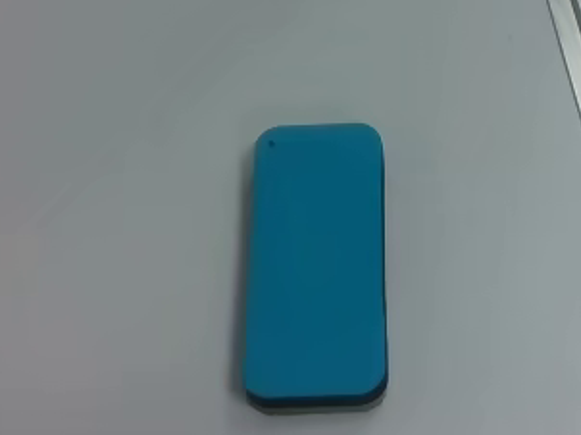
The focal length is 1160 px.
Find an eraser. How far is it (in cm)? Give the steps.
Position in the image: (316, 262)
Edge pixels: (243, 267), (383, 267)
Apparent size = 383 - 243 = 140 px
True size ≈ 5.3 cm
Distance = focal length × true size / apparent size = 1160 × 5.3 / 140 = 43.9 cm
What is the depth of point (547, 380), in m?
0.416
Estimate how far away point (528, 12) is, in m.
0.528
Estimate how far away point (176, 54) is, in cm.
51.5
